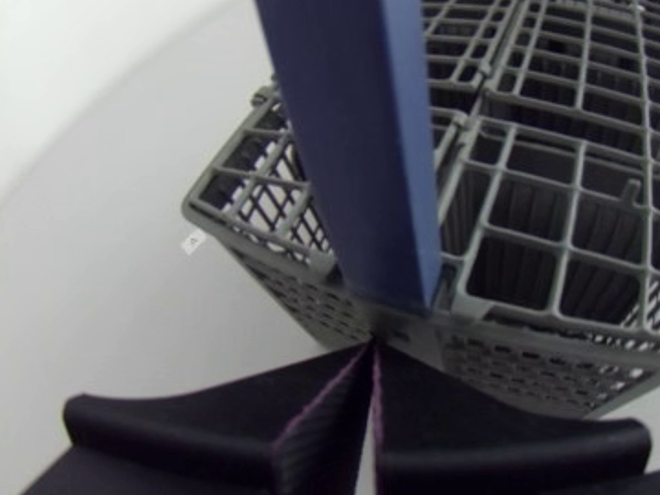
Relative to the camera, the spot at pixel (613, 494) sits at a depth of 0.031 m.
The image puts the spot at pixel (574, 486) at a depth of 0.034 m.
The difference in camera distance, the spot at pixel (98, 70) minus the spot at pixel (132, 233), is 0.173 m.
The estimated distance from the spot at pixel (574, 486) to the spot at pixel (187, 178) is 0.337 m.
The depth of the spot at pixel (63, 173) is 0.422 m.
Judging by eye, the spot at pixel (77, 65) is 0.461 m from the camera.
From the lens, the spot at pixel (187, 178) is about 0.327 m away.
